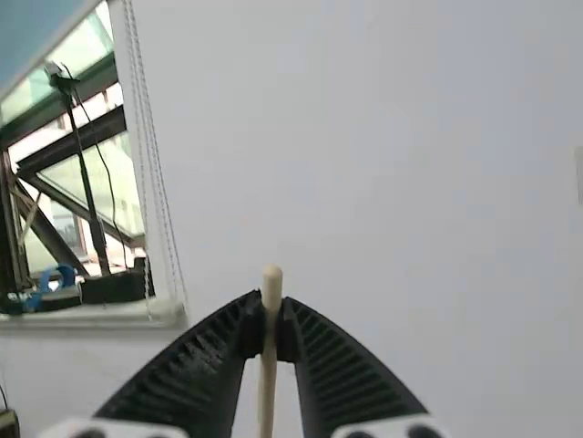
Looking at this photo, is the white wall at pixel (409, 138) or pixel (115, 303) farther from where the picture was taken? pixel (115, 303)
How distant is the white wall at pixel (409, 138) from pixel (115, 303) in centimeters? 59.2
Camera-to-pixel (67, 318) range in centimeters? 79.5
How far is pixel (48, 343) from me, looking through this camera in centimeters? 85.4
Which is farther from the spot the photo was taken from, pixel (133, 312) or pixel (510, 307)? pixel (133, 312)
